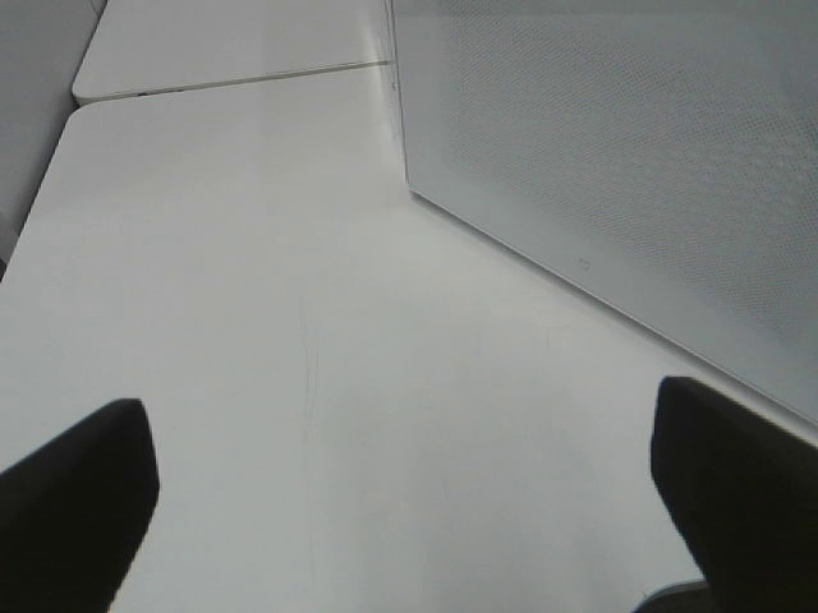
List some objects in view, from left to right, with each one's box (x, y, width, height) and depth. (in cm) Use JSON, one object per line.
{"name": "gray panel", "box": [0, 0, 97, 231], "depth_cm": 68.6}
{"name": "gray panel", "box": [395, 0, 423, 418], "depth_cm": 34.3}

